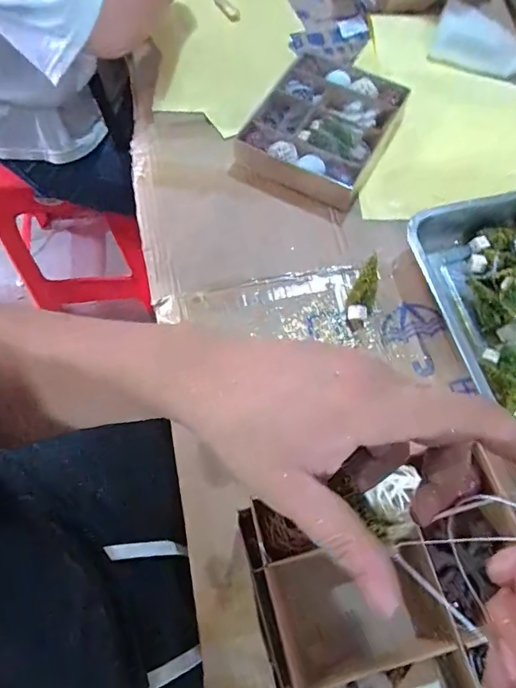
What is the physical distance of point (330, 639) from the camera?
1.010 feet

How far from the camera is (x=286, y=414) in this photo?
0.650ft

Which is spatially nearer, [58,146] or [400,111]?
[400,111]

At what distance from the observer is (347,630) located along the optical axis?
1.009 ft

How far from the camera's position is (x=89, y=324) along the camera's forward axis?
282 millimetres

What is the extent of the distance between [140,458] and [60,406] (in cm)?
26.5

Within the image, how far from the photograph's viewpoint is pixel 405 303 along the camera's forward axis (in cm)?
55.2

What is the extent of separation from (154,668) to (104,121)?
2.586ft

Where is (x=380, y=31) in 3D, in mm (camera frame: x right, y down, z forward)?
(194, -494, 744)

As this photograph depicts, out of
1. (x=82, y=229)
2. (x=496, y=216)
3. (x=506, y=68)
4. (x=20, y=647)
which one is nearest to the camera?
(x=20, y=647)

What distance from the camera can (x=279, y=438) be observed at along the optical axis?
0.200 meters

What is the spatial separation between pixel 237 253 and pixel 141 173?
17.7cm

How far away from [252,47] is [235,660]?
907 mm

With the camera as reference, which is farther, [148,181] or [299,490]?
[148,181]

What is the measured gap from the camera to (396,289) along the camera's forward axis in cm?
55.5

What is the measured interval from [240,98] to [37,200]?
457 mm

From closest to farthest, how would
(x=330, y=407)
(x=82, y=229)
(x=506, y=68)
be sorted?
(x=330, y=407), (x=506, y=68), (x=82, y=229)

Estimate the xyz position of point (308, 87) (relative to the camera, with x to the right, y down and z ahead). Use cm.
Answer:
(6.8, -34.6, 63.5)

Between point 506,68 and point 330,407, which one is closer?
point 330,407

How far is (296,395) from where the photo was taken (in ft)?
0.648

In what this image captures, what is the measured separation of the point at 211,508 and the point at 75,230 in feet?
4.081

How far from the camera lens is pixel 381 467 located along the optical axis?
0.778 feet

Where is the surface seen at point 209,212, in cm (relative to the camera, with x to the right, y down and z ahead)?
(-6.1, -16.6, 59.7)
